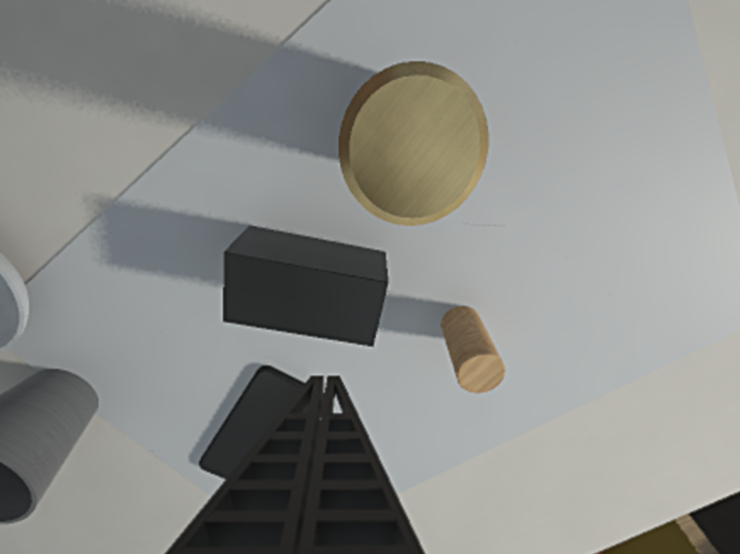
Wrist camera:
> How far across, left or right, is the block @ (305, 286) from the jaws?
1 inch left.
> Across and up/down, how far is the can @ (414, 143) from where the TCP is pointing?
1 inch right, 2 inches up.
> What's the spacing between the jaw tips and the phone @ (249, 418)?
Approx. 11 inches.
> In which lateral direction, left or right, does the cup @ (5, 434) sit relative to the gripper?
Left.
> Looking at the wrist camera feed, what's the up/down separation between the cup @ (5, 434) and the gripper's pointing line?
5 inches down.
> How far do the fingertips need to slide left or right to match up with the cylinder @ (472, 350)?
3 inches right.
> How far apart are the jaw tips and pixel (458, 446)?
Approx. 12 inches.
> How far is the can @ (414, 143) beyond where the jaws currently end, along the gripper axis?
Approx. 2 inches.
